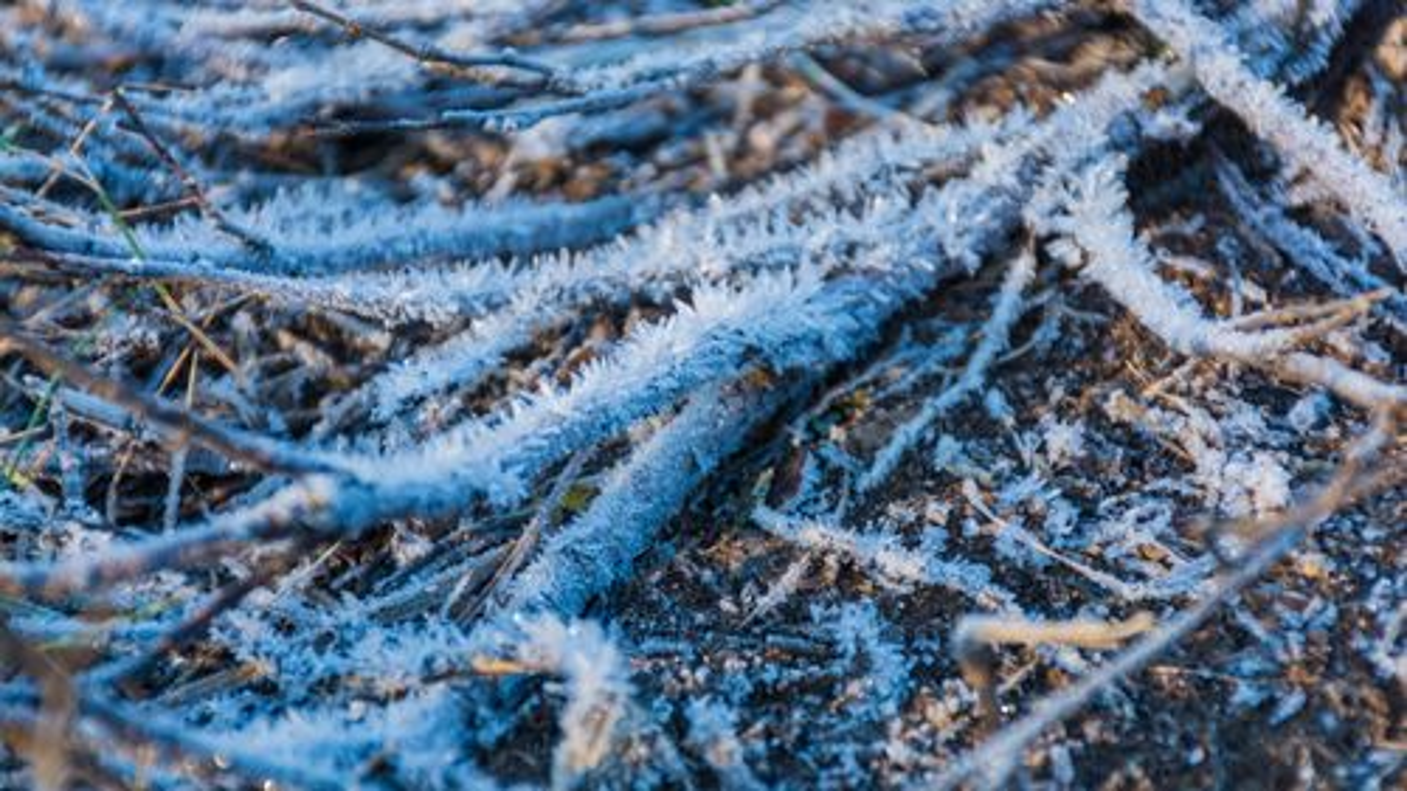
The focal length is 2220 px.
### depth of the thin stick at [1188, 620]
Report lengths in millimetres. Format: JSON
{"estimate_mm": 513}

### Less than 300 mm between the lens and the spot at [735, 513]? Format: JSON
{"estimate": false}

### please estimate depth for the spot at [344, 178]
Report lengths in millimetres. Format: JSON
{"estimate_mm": 706}

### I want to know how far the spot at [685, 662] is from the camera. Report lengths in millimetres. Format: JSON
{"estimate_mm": 551}

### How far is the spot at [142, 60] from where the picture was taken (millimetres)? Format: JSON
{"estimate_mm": 717}

